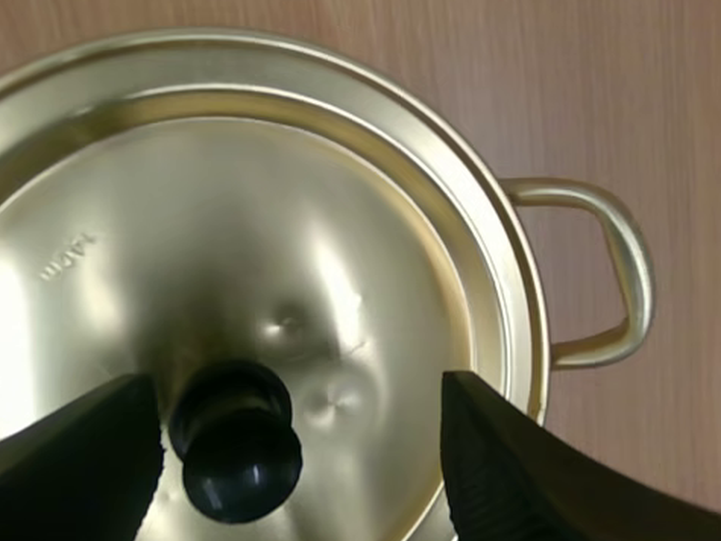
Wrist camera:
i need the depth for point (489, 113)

Close to 229 mm.

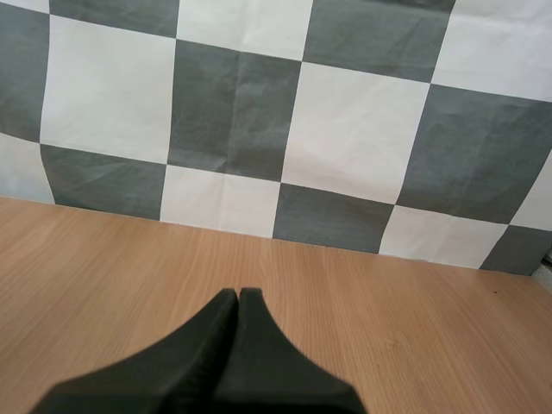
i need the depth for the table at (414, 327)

Close to 358 mm.

